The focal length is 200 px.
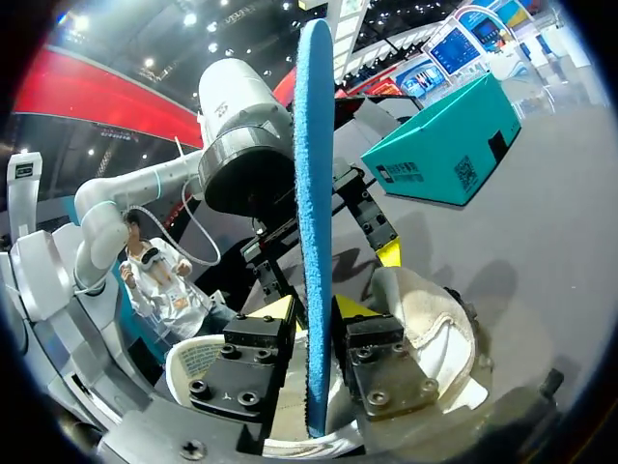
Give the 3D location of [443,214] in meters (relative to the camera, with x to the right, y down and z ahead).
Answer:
(0.224, -0.016, 0.294)

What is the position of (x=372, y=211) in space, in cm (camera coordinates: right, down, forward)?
(4.5, -0.9, 14.7)

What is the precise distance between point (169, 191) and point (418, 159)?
650mm

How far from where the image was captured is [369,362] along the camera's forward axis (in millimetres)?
61

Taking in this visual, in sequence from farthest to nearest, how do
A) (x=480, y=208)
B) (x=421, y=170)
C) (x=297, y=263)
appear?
(x=297, y=263) > (x=421, y=170) > (x=480, y=208)

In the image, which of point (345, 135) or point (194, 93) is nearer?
point (345, 135)

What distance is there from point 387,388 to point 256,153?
133 millimetres

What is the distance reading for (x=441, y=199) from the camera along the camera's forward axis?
0.32 metres

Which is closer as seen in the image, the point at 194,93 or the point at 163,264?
the point at 163,264

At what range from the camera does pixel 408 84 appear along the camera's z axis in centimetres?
560.2

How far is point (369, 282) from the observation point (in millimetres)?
304

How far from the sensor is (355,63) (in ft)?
19.23

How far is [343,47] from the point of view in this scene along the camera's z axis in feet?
18.29

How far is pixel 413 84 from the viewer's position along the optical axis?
5506 millimetres

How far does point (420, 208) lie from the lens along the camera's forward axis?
375 millimetres

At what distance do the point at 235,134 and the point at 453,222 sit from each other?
304 millimetres

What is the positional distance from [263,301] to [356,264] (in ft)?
1.13

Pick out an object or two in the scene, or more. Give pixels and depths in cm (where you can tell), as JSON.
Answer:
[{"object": "insole", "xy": [314, 193], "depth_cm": 7.0}, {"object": "shoe", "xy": [430, 330]}]
